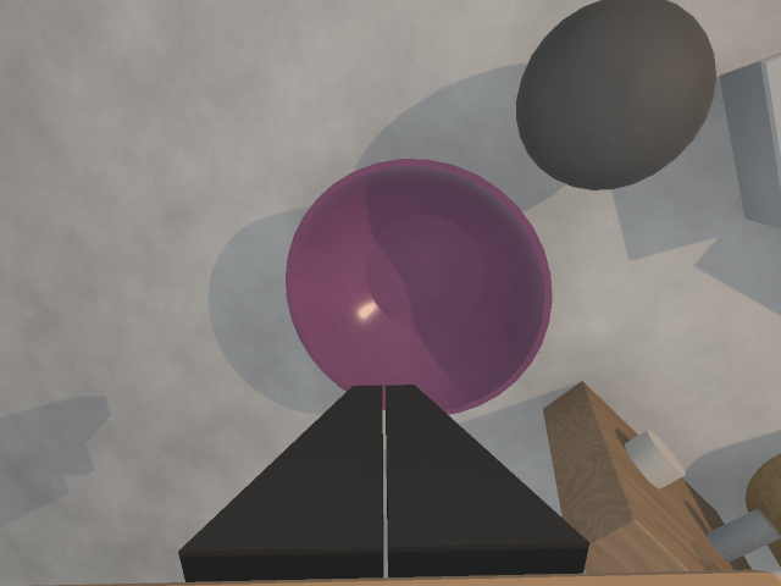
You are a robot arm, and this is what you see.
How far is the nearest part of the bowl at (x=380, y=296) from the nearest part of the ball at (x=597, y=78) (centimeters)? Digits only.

1.7

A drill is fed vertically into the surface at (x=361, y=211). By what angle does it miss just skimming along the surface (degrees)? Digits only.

37

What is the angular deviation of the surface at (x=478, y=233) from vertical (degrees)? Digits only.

50

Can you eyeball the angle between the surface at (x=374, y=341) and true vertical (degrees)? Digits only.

41

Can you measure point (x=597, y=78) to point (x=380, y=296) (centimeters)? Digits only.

14.5

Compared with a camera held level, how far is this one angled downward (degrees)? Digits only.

68

